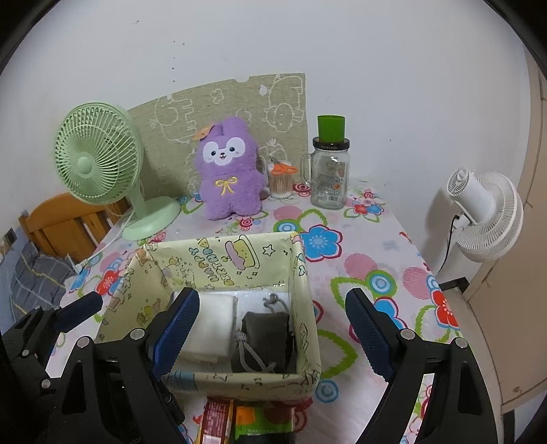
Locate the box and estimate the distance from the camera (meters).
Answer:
[222, 254], 0.232 meters

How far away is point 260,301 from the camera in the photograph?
0.831ft

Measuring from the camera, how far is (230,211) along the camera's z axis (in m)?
0.430

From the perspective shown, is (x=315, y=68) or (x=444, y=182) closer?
(x=315, y=68)

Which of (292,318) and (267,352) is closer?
(267,352)

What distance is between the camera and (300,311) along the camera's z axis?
15.3cm

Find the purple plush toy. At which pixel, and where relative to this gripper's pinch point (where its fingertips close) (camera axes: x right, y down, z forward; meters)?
[230, 170], offset (-0.081, -0.160, 0.264)

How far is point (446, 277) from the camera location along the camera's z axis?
0.858 meters

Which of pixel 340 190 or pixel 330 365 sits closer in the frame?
pixel 330 365

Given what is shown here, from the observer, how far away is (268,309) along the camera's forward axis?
0.806ft

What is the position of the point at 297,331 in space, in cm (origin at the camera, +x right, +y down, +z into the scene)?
(2.1, 7.9, 15.6)

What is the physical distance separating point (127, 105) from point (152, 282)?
480 mm

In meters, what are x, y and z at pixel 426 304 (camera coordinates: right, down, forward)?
(0.213, 0.098, 0.221)

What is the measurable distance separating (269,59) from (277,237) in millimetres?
405

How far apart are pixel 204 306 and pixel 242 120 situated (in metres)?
0.390

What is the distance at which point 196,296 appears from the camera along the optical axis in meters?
0.110

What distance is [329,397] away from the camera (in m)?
0.160

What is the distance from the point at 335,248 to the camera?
1.085ft

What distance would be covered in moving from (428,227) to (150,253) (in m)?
0.831
